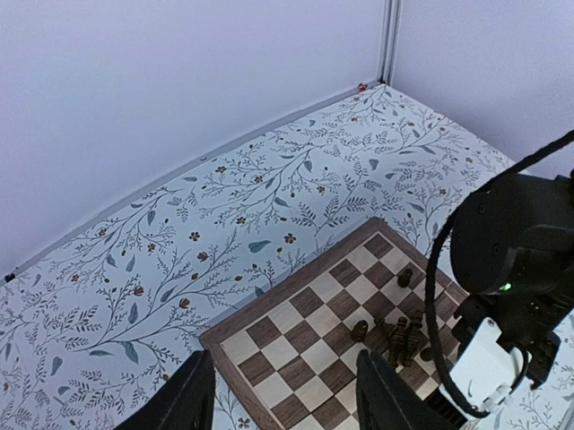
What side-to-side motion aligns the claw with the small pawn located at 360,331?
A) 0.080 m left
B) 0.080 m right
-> B) 0.080 m right
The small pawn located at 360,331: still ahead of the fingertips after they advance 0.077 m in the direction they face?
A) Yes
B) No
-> A) Yes
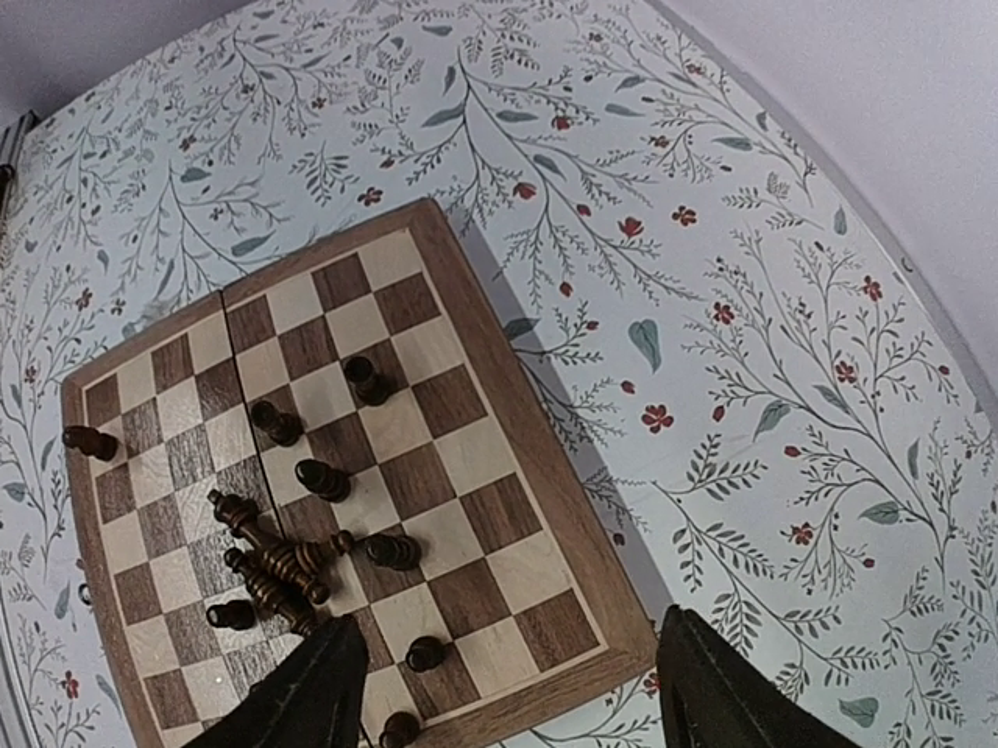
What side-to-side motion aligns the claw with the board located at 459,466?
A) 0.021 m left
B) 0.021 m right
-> A) 0.021 m left
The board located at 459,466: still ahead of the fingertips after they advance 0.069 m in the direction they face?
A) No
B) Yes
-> B) Yes
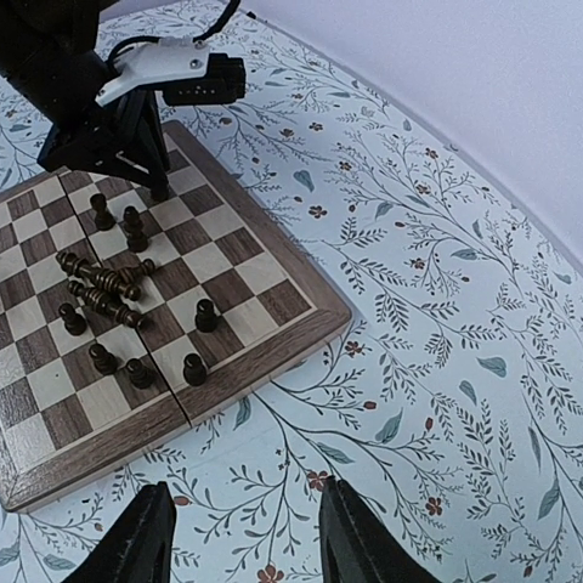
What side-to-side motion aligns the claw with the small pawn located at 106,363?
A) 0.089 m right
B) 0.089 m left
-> B) 0.089 m left
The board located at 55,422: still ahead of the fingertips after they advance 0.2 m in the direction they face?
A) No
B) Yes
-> A) No
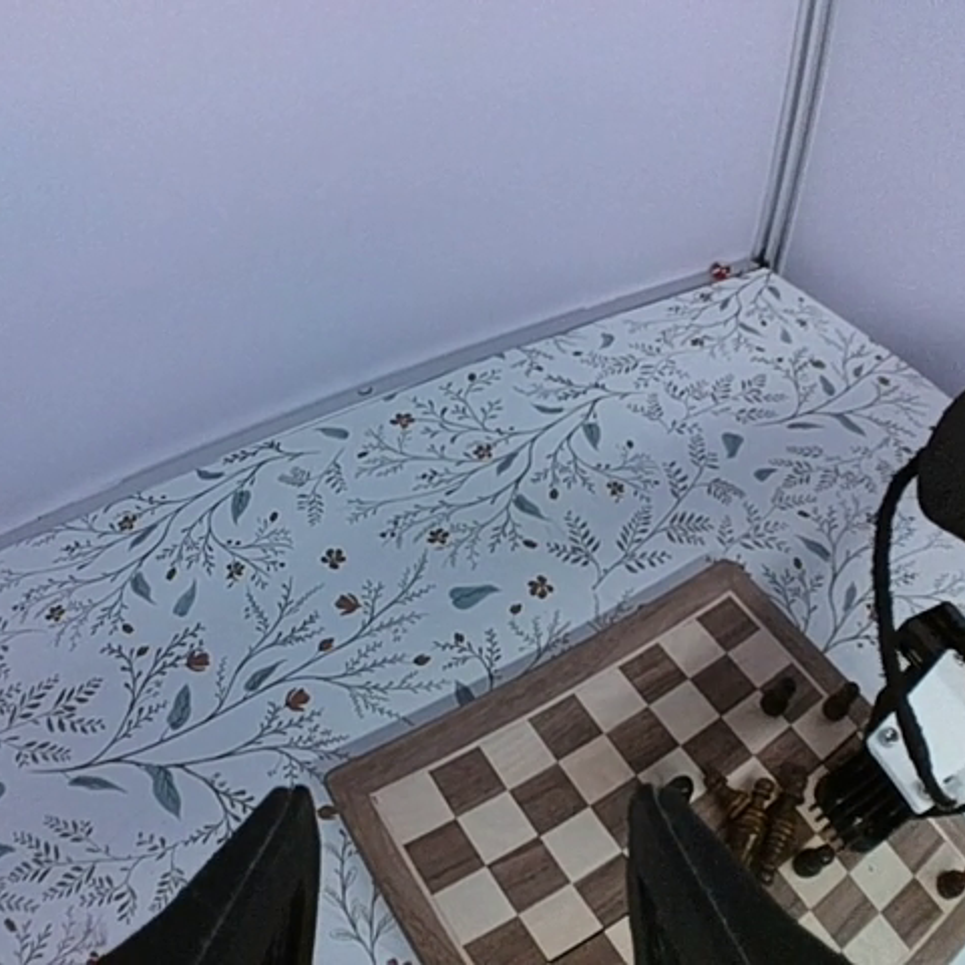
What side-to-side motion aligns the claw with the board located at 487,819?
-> 0.008 m right
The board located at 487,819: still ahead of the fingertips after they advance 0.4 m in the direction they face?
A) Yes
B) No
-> B) No
